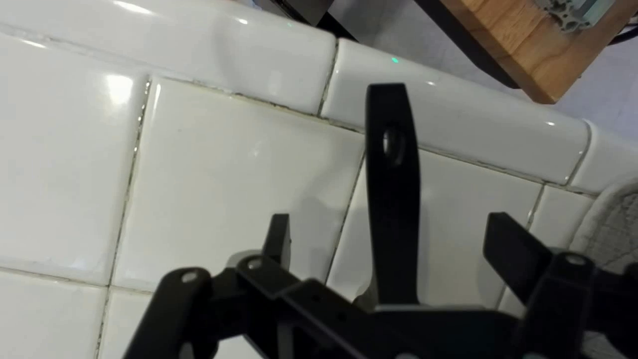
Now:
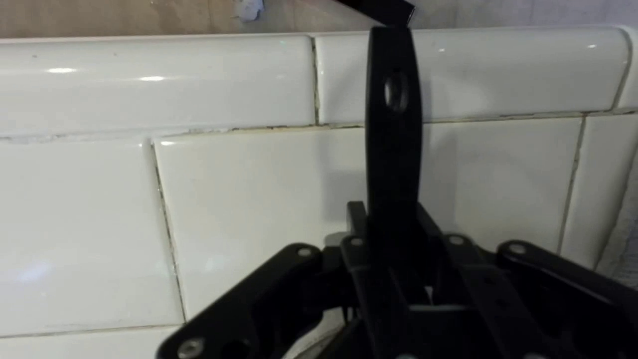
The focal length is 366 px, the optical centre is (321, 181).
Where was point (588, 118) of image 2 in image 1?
[546, 187]
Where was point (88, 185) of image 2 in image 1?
[62, 100]
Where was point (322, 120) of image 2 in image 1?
[324, 113]
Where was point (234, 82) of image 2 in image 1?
[253, 49]
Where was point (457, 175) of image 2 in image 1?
[428, 205]
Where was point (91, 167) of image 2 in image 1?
[74, 83]
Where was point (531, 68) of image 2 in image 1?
[512, 127]
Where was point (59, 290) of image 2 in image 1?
out of view
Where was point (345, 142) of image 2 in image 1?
[341, 143]
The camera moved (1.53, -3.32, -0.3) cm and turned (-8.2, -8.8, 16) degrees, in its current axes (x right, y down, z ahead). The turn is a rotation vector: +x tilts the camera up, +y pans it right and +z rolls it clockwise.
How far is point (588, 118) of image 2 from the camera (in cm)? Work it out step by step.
Match in image 1: (546, 187)
Lens distortion: small
Corrected for the turn = (546, 187) rotated by (8.2, 8.8, -16) degrees = (622, 53)
Disparity in y = 53 - 118 = -65 px
Pixels from centre = 53 - 181 = -128 px
Depth = (focal length * move down - pixels from centre * move ahead) / disparity = (366 * (-3.32) - (-128) * (-0.3)) / (-65) = (-1215.12 - 38.4) / (-65) = -1253.52 / (-65) = 19.3 cm
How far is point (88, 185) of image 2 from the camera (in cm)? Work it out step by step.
Match in image 1: (62, 100)
Lens distortion: small
Corrected for the turn = (62, 100) rotated by (8.2, 8.8, -16) degrees = (115, 117)
Disparity in y = 117 - 185 = -68 px
Pixels from centre = 117 - 181 = -64 px
Depth = (focal length * move down - pixels from centre * move ahead) / disparity = (366 * (-3.32) - (-64) * (-0.3)) / (-68) = (-1215.12 - 19.2) / (-68) = -1234.32 / (-68) = 18.2 cm
